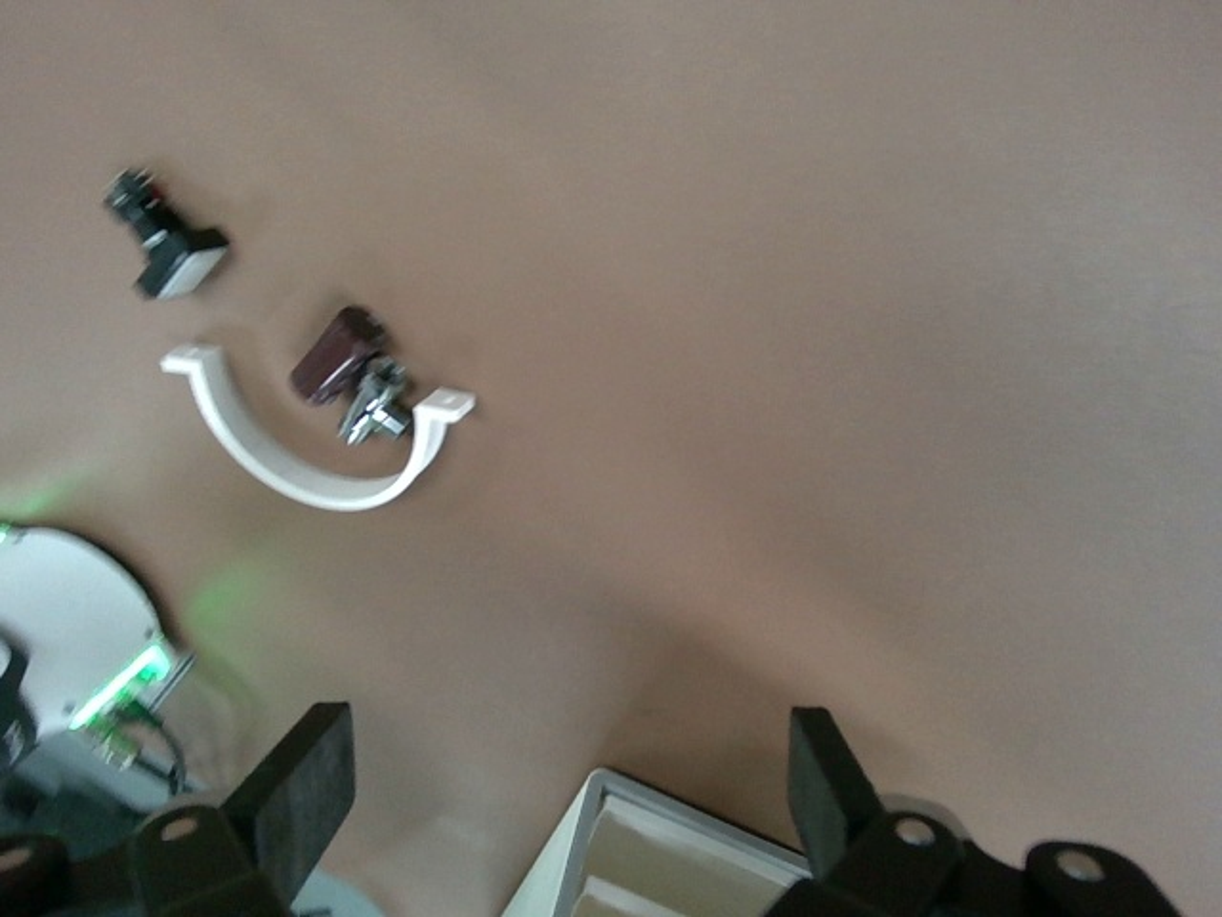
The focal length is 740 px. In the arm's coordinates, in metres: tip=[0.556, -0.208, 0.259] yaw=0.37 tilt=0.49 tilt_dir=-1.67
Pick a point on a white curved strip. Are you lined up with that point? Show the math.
White curved strip: pixel (291, 476)
Spot straight below the gripper: (711, 340)
Offset right in the picture ≈ -0.271 m
Offset up in the picture ≈ -0.107 m
Picture right, in the arm's axes = (cos(yaw), sin(yaw)) = (cos(0.37), sin(0.37)) = (0.932, 0.362)
Picture up, in the arm's axes = (-sin(yaw), cos(yaw)) = (-0.362, 0.932)
Move = offset right × picture right + offset up × picture up = -0.271 × (0.932, 0.362) + (-0.107) × (-0.362, 0.932) = (-0.214, -0.198) m
New position = tip + move = (0.556, -0.208) + (-0.214, -0.198) = (0.342, -0.406) m
Length of the move = √((-0.214)² + (-0.198)²) = 0.292 m
Lined up (within 0.02 m)? 0.292 ≥ 0.02, so no
